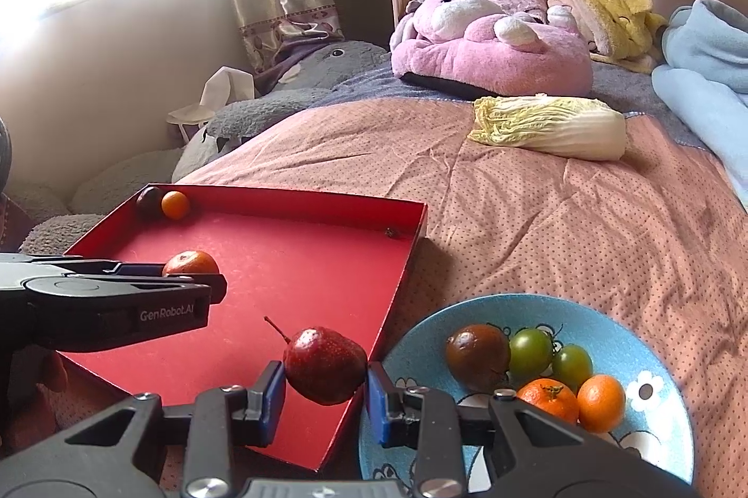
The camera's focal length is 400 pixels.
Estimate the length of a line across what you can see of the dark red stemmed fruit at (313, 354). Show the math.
Physical span ≈ 2.7 cm
Edges: (306, 397), (318, 326)
Span in pixels = √((318 − 306)² + (397 − 326)²) = 72 px
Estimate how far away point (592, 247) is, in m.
0.29
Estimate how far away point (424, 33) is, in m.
0.63
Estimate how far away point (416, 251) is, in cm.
30.6
